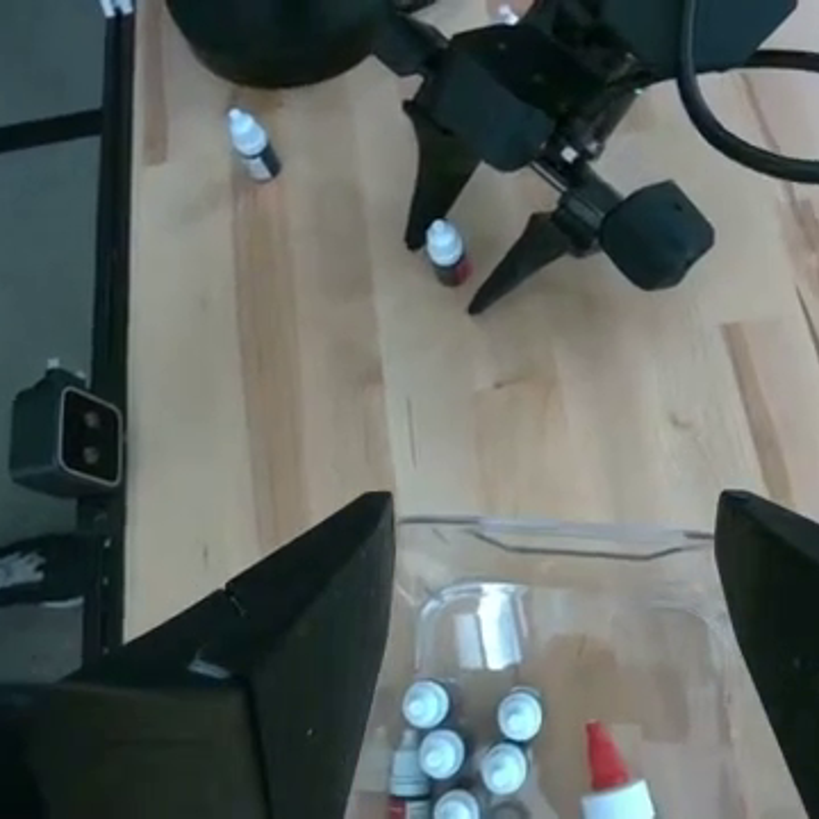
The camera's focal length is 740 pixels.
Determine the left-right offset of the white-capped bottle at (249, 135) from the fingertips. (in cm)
left by 15.0
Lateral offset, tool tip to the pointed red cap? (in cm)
right by 3.1
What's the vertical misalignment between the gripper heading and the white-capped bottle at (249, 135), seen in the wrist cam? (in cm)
up by 5.2
